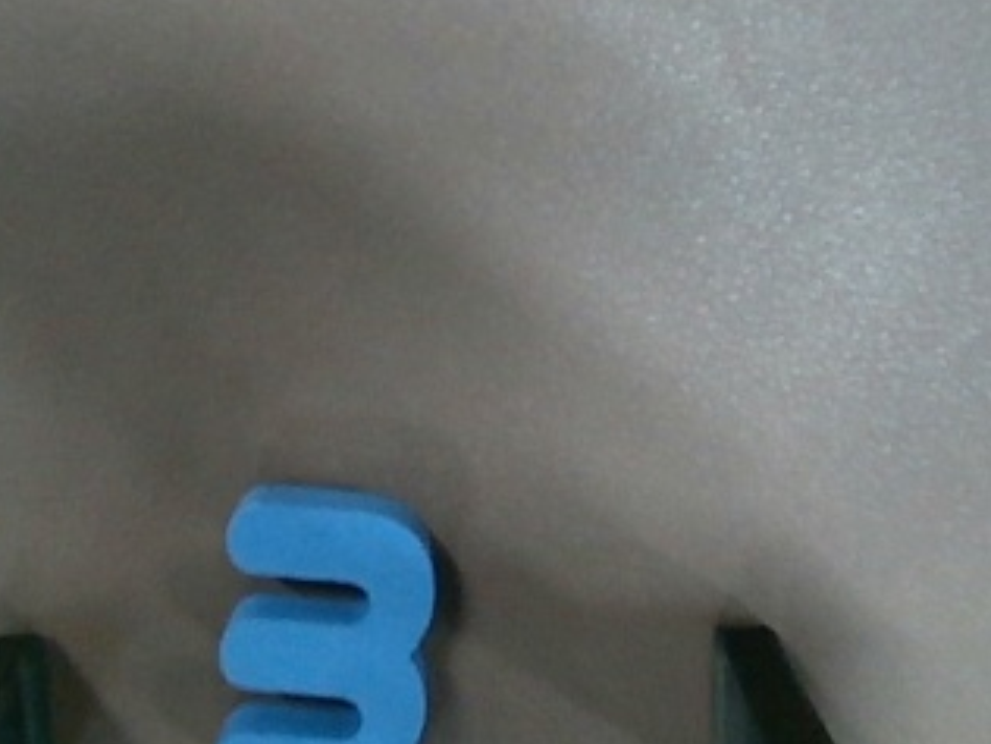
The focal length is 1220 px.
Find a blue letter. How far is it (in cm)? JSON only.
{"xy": [327, 654], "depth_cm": 13.6}
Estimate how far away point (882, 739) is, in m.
0.14
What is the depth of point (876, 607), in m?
0.14
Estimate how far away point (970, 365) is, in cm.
14.1
